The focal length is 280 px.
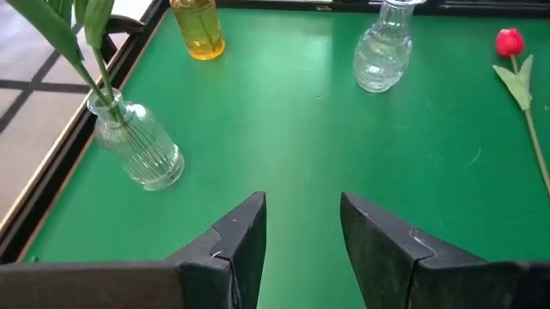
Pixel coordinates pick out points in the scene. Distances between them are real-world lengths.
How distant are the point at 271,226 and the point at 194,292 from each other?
278 millimetres

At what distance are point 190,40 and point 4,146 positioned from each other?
159.2 cm

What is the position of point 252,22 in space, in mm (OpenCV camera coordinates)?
(-47, -249, 512)

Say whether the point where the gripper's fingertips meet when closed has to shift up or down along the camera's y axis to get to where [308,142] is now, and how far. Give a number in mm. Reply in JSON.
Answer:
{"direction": "up", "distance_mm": 39}

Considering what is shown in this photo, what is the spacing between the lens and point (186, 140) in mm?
377

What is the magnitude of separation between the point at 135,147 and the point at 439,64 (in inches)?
17.78

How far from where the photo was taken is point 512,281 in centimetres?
3.6

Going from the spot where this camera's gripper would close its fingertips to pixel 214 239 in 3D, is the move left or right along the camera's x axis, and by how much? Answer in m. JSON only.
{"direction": "left", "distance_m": 0.025}

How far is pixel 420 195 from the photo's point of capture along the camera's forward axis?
325mm

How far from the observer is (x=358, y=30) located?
0.49 meters

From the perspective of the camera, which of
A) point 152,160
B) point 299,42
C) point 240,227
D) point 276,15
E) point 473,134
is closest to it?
point 240,227

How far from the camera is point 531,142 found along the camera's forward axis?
35.7 cm

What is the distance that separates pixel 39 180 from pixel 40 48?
2.10 meters

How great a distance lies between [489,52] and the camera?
0.45m

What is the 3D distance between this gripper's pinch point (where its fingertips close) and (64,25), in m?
0.17

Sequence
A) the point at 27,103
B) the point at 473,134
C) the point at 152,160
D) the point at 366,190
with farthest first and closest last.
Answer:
the point at 27,103
the point at 473,134
the point at 366,190
the point at 152,160

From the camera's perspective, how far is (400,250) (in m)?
0.06

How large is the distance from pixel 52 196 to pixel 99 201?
5.9 cm

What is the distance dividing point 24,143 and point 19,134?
86mm

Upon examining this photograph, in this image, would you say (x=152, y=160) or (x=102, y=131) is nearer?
(x=102, y=131)

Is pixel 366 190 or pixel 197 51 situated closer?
pixel 366 190

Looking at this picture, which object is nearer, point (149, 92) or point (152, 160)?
point (152, 160)

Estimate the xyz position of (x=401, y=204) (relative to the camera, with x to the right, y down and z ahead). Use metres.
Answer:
(0.143, 0.055, 0.320)

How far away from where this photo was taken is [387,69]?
0.38 metres

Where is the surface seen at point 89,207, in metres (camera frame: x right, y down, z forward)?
(-0.225, 0.060, 0.329)

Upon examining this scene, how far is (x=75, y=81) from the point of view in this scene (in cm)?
163.7

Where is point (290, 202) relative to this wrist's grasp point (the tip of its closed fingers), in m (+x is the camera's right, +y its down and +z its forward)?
(0.004, 0.033, 0.216)
